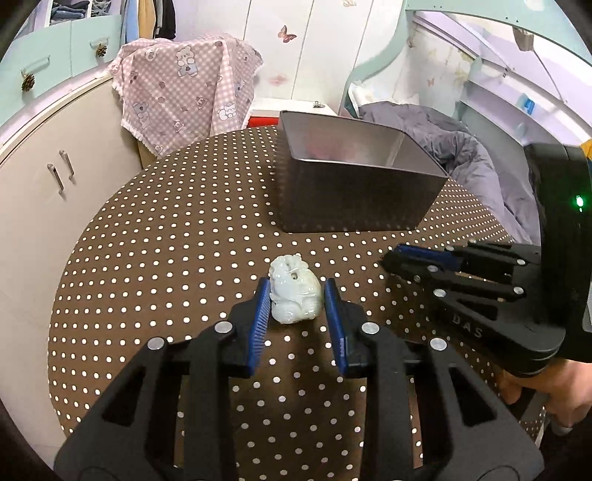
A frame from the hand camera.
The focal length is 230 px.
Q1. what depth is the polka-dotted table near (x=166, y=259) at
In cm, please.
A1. 14.7cm

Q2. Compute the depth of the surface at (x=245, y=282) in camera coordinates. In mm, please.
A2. 148mm

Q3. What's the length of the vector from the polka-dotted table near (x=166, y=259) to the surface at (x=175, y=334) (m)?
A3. 0.058m

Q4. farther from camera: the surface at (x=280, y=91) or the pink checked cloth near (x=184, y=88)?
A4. The surface at (x=280, y=91)

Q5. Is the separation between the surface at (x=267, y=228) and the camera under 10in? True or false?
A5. True

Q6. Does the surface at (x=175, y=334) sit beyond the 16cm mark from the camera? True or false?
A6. False

